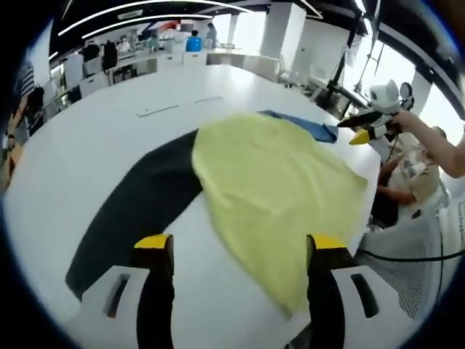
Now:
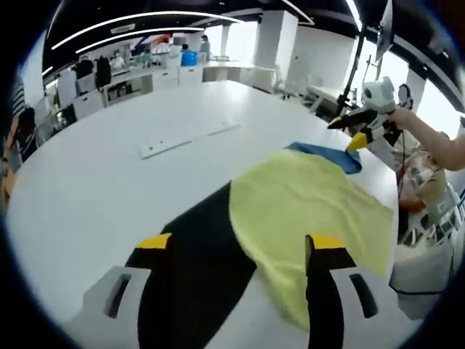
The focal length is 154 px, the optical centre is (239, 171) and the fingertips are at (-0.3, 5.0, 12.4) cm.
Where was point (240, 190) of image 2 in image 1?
[204, 134]
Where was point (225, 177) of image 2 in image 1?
[198, 128]
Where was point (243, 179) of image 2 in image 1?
[209, 128]
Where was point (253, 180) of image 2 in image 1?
[217, 129]
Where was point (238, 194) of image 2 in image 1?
[202, 137]
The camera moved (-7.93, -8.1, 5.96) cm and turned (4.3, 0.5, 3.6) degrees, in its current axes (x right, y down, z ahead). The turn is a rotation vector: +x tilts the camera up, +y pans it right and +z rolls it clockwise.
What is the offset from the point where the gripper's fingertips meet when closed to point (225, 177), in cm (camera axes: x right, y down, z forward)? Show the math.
Same point in image 1: (198, 128)
Lens distortion: too large to triangulate
Depth by eye ≈ 29.3 cm
Right of the camera ≈ -2.6 cm
Down from the camera ≈ 1.0 cm
Offset = (right, down, depth) - fingertips = (-2.6, 1.0, 29.3) - (-0.3, 5.0, 12.4) = (-2.3, -4.0, 16.9) cm
Between the fingers? no
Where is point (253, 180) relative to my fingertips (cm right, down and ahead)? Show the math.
Same point in image 1: (217, 129)
Lens distortion: small
Corrected for the turn = (217, 129) rotated by (-4.3, -0.5, -3.6) degrees = (214, 143)
Disparity in x = 214 - 253 = -39 px
Pixels from centre = 214 - 239 = -25 px
Depth = (focal length × move right - pixels from centre × move ahead) / disparity = (154 × (-7.93) - (-25) × 5.96) / (-39) = (-1221.22 - (-149)) / (-39) = -1072.22 / (-39) = 27.5 cm
Right of the camera = (x - centre x) × depth / focal length = (253 - 239) × 27.5 / 154 = 2.5 cm
Down from the camera = (y - centre y) × depth / focal length = (180 - 171) × 27.5 / 154 = 1.6 cm
Offset = (right, down, depth) - fingertips = (2.5, 1.6, 27.5) - (-0.3, 5.0, 12.4) = (2.8, -3.4, 15.1) cm
Between the fingers? no
